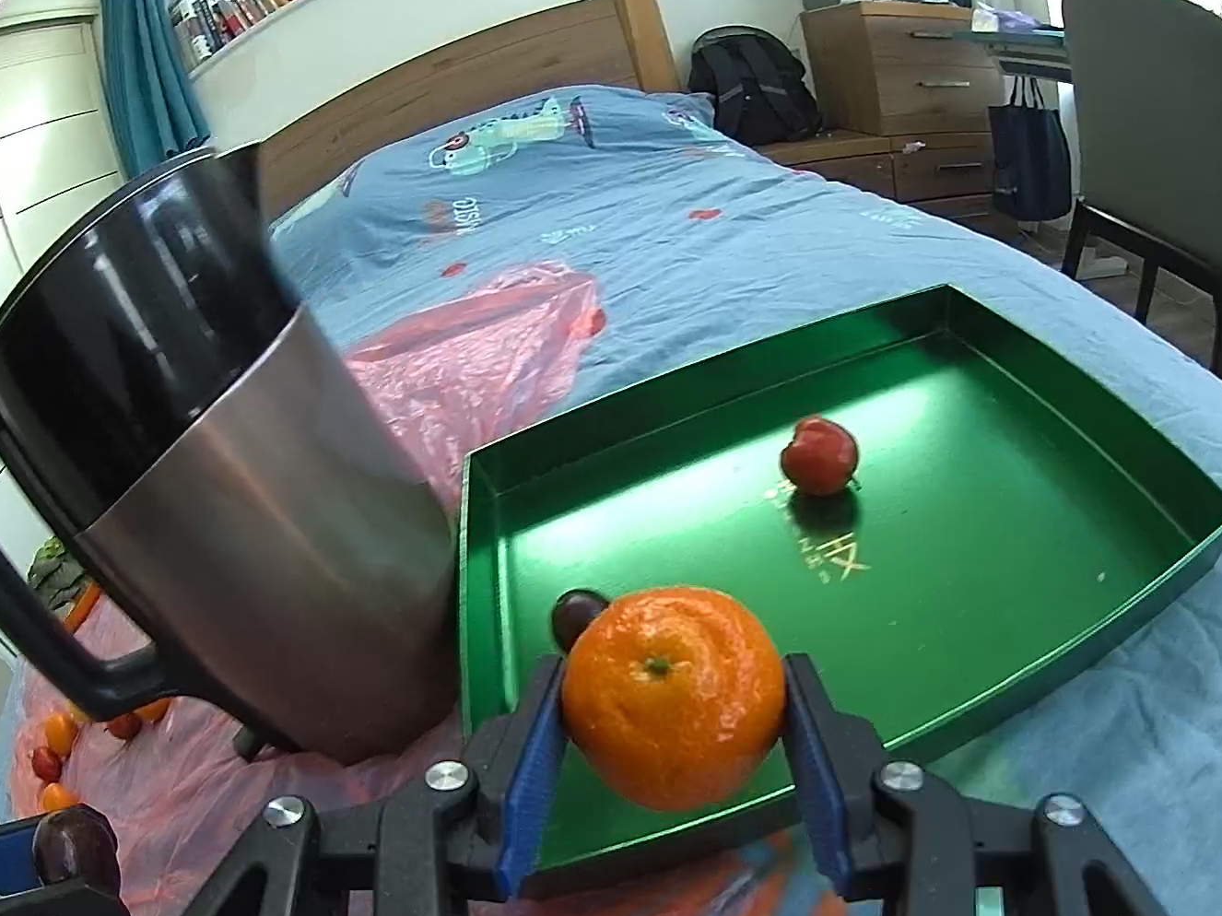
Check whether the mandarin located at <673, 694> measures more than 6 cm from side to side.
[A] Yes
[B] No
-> [B] No
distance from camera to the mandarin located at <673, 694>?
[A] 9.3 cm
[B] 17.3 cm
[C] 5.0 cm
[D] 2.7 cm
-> [A] 9.3 cm
